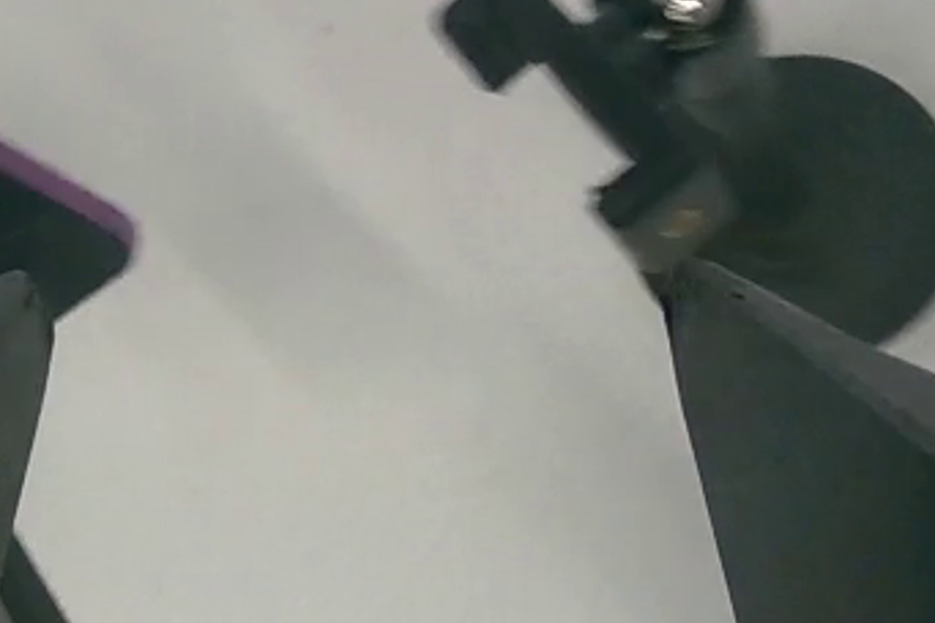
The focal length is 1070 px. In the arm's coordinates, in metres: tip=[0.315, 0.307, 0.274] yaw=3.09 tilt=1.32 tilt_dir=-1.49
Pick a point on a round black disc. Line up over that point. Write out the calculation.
Round black disc: at (865, 255)
Spot straight below the gripper: (707, 483)
Gap right in the image ≈ 0.062 m
Gap up in the image ≈ 0.066 m
Image right, in the arm's axes = (cos(yaw), sin(yaw)) = (cos(3.09), sin(3.09)) = (-0.999, 0.052)
Image up, in the arm's axes = (-sin(yaw), cos(yaw)) = (-0.052, -0.999)
Move = gap right × image right + gap up × image up = 0.062 × (-0.999, 0.052) + 0.066 × (-0.052, -0.999) = (-0.065, -0.063) m
Goal = tip + move = (0.315, 0.307) + (-0.065, -0.063) = (0.250, 0.244) m
Length of the move = √((-0.065)² + (-0.063)²) = 0.091 m
Lined up before moving (within 0.02 m)? 0.091 ≥ 0.02, so no
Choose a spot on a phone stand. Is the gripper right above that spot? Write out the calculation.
Phone stand: at (796, 173)
Spot straight below the gripper: (707, 483)
Gap right in the image ≈ 0.046 m
Gap up in the image ≈ 0.097 m
Image right, in the arm's axes = (cos(yaw), sin(yaw)) = (cos(3.09), sin(3.09)) = (-0.999, 0.052)
Image up, in the arm's axes = (-sin(yaw), cos(yaw)) = (-0.052, -0.999)
Move = gap right × image right + gap up × image up = 0.046 × (-0.999, 0.052) + 0.097 × (-0.052, -0.999) = (-0.051, -0.095) m
Goal = tip + move = (0.315, 0.307) + (-0.051, -0.095) = (0.264, 0.212) m
Length of the move = √((-0.051)² + (-0.095)²) = 0.108 m
Lined up (within 0.02 m)? 0.108 ≥ 0.02, so no
